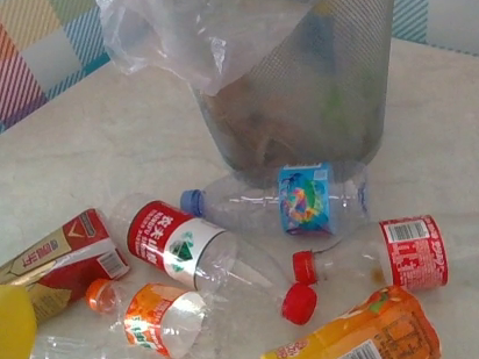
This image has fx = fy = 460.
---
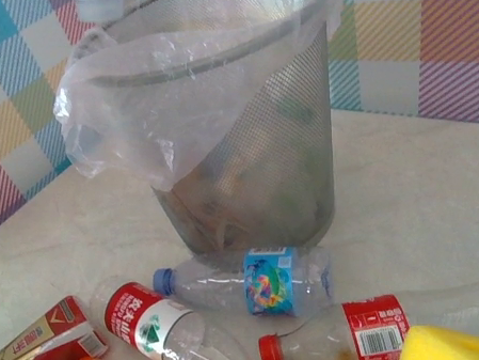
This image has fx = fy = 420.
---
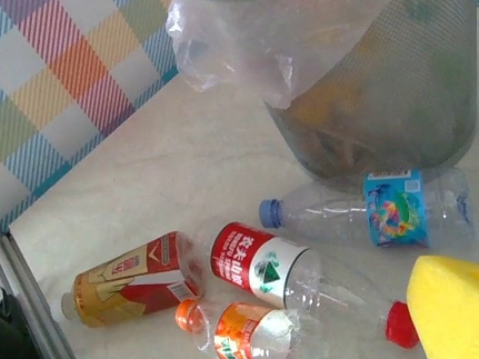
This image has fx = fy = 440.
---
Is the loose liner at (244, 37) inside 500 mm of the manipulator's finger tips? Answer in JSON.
{"answer": true}
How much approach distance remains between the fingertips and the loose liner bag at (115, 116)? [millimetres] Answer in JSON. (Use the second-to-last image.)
{"answer_mm": 267}
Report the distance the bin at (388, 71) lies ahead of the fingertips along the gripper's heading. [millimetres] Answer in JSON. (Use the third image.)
{"answer_mm": 274}
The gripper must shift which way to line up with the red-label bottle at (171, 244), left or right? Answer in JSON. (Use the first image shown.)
{"answer": "left"}
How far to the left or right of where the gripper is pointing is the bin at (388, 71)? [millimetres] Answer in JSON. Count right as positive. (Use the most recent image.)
{"right_mm": 168}
